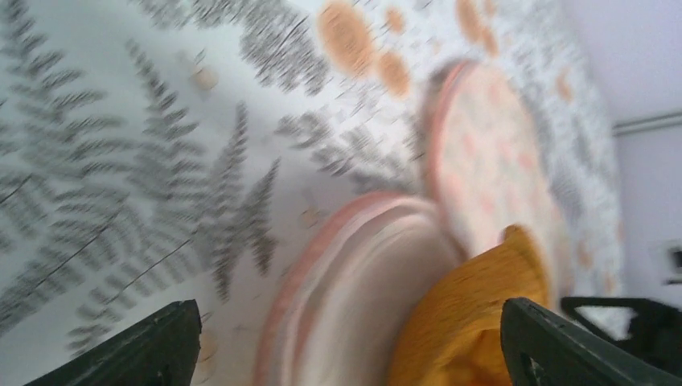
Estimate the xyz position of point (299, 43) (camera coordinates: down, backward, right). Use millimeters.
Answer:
(-73, -170, -21)

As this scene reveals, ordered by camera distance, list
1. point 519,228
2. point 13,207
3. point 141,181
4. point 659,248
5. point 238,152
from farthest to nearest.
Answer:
point 659,248
point 519,228
point 238,152
point 141,181
point 13,207

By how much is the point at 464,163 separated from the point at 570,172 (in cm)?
31.2

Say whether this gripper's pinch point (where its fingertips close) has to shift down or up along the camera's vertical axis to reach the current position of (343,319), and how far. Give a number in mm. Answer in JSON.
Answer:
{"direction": "down", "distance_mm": 28}

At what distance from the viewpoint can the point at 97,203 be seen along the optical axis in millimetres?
106

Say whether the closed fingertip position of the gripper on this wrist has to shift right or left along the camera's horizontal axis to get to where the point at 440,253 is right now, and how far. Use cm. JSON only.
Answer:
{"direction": "right", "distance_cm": 5.6}

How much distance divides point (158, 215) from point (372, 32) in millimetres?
162

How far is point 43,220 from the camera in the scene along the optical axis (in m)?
0.097

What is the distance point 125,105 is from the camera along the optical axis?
0.114 m

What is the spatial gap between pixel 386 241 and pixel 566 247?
368 millimetres

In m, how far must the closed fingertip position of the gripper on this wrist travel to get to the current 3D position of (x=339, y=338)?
0.080

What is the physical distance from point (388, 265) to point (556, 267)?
1.031 ft

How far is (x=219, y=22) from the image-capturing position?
0.463 feet

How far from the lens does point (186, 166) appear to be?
0.126 meters

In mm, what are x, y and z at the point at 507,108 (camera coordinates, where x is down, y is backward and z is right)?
(-84, -348, 166)

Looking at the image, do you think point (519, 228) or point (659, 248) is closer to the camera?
point (519, 228)

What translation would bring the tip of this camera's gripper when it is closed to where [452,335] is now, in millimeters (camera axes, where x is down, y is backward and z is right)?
(16, -25, 36)

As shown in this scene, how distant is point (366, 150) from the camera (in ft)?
0.639

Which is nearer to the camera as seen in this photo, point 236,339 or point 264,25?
point 236,339

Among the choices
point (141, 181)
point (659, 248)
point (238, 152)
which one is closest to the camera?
point (141, 181)

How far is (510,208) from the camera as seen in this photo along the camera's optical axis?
325mm

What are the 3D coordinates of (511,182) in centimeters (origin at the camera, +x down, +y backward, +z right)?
(-1.0, -33.6, 16.4)

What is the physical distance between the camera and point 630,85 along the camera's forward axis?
68.7 centimetres

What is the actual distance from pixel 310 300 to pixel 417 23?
0.203m

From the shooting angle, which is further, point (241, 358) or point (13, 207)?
point (241, 358)

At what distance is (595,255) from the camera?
53.6cm
